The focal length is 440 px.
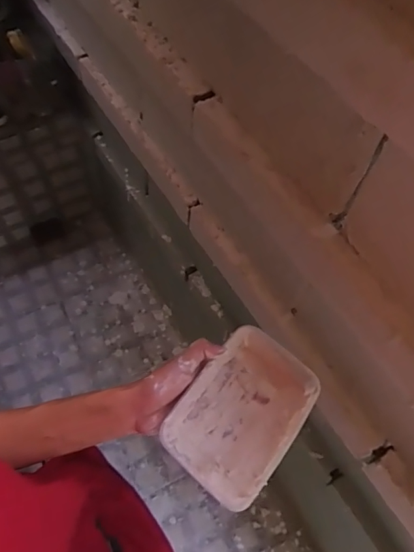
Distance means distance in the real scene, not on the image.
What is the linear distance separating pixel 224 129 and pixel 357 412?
0.543 m

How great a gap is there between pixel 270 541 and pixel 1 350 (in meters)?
1.123

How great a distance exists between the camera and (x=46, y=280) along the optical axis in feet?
5.784

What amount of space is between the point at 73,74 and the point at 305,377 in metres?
1.236

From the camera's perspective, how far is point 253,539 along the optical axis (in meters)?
1.418

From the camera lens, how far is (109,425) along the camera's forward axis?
1.487 ft

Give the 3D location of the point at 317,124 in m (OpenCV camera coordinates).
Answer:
(0.142, -0.194, 0.566)

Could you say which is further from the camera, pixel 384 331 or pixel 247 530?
pixel 247 530

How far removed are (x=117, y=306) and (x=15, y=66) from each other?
2.909 ft

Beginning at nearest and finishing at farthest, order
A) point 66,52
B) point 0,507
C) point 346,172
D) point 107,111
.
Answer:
point 0,507, point 346,172, point 107,111, point 66,52

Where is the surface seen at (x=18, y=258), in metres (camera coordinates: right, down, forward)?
(-0.756, -0.069, 1.774)

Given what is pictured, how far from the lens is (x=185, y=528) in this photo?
140.2cm

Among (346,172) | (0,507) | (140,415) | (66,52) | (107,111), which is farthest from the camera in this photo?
(66,52)

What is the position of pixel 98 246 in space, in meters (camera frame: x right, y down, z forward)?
(-0.460, -0.126, 1.881)

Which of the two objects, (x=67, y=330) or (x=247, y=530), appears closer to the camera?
(x=247, y=530)

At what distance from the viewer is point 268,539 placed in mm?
1421

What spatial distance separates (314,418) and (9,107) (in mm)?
1246

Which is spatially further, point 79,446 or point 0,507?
point 79,446

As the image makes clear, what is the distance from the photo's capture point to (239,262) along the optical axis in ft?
3.075

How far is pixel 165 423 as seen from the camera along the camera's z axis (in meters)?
0.451

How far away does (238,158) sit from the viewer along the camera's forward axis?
0.732m

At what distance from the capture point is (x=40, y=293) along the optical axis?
1.737m

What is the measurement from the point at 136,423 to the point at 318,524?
1.251 metres
